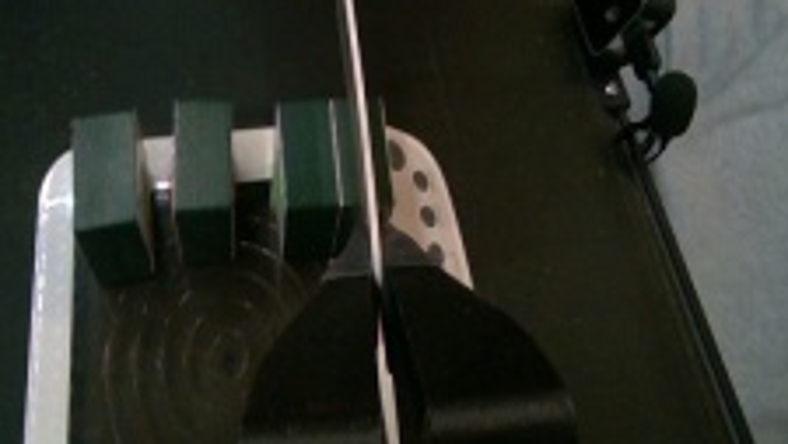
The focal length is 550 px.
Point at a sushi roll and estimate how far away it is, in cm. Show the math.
Pixel: (208, 194)
Edges: (176, 183), (232, 183)
Span in pixels = 232 - 176 = 56 px
Physical span ≈ 2.0 cm
Distance = focal length · physical span / span in pixels = 550 · 2.0 / 56 = 19.6 cm
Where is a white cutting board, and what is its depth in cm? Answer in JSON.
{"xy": [127, 431], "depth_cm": 19.7}
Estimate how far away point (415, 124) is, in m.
0.308
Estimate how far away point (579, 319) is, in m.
0.284
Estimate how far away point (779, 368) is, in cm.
45.9
